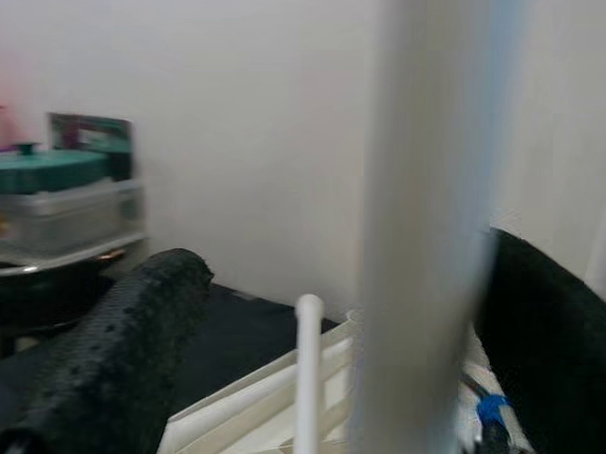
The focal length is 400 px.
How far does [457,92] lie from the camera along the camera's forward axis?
70 mm

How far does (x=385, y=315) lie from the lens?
0.078m

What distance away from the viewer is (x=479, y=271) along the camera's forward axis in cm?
7.8

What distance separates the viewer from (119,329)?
0.063 m

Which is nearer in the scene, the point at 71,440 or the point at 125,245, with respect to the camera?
the point at 71,440

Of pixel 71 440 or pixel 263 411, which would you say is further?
pixel 263 411

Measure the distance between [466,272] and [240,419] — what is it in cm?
48.0

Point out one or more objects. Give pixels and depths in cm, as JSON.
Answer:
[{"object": "leg", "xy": [428, 232], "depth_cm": 7.3}]

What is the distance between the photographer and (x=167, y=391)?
7.2 centimetres

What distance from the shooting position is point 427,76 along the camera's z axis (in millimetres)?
71

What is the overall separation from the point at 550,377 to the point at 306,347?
55.4 centimetres

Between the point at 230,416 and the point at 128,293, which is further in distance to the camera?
the point at 230,416

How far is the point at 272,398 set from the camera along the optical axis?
52.0 cm

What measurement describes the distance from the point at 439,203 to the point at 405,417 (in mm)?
45

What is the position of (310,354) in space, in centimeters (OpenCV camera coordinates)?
(1.2, 18.4, 58.0)

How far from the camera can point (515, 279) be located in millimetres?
75

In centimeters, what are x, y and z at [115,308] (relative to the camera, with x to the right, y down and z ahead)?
(-3.1, 1.4, 6.6)

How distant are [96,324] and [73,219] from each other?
0.902m
